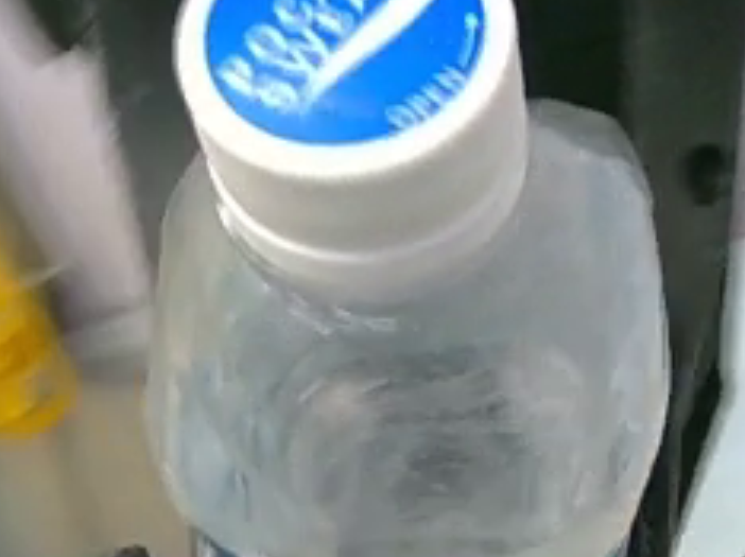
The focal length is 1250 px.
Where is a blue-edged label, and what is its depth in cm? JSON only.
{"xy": [351, 23], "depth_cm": 10.7}
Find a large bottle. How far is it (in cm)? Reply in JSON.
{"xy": [409, 364], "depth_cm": 13.3}
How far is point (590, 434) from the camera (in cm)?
14.4
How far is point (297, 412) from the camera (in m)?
0.14
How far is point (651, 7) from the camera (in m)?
0.20
